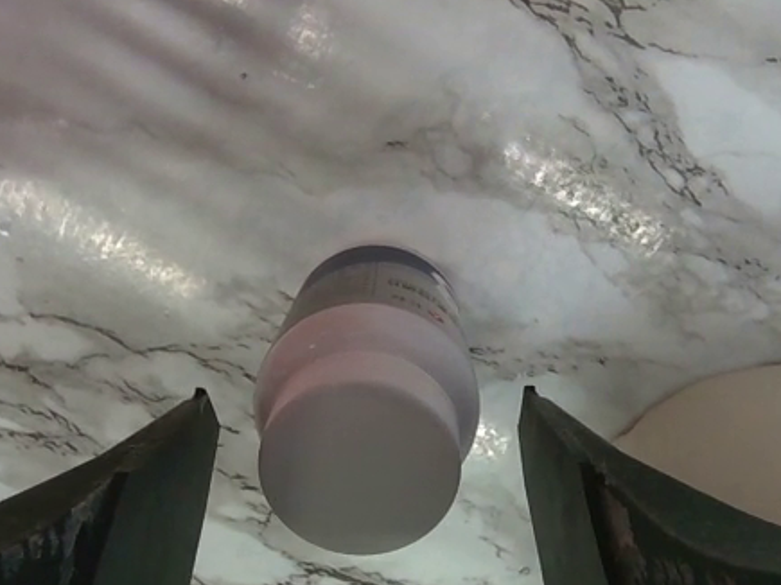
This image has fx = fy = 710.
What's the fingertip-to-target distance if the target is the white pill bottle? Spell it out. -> Two centimetres
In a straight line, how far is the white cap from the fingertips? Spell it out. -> Two centimetres
